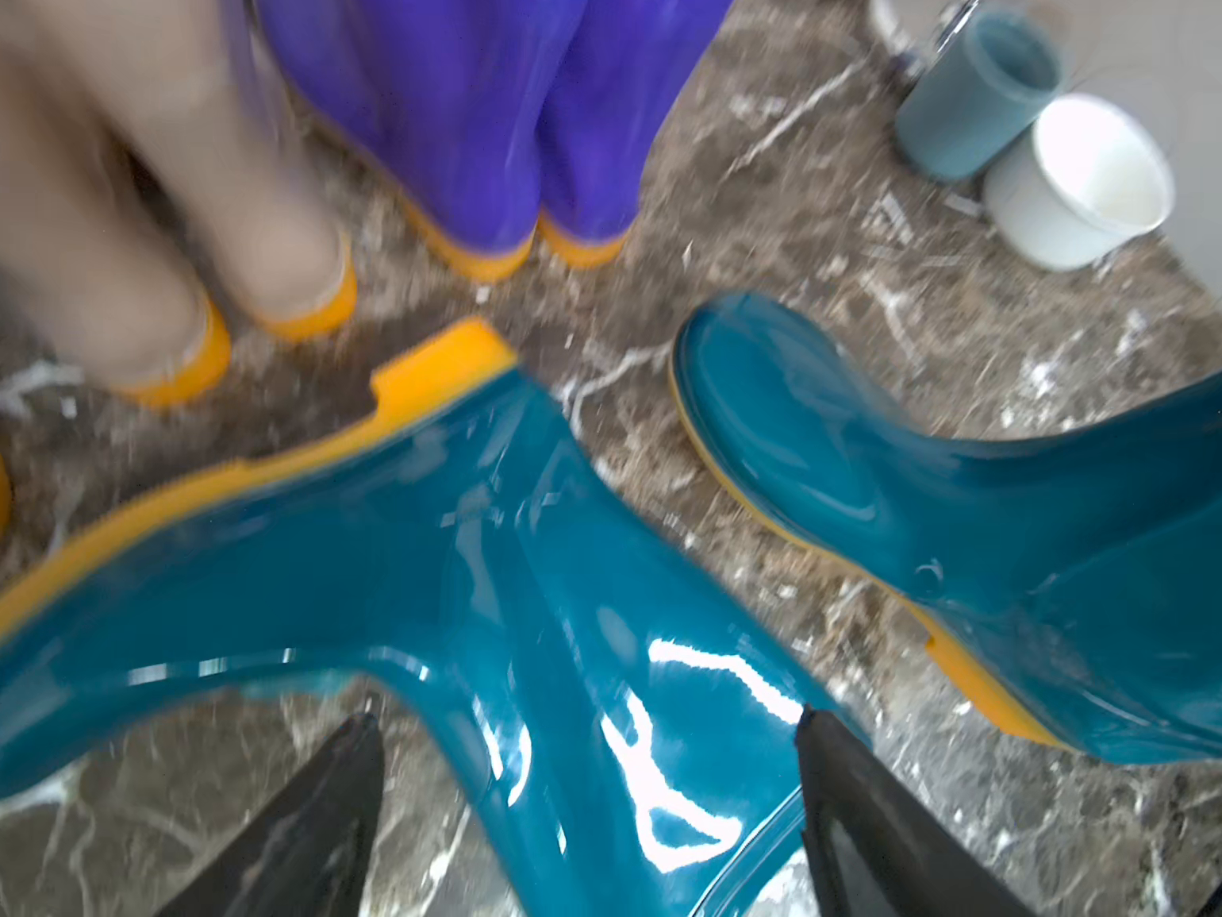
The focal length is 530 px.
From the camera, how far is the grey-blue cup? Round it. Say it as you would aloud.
thirty-four centimetres

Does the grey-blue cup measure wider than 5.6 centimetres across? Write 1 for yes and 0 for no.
1

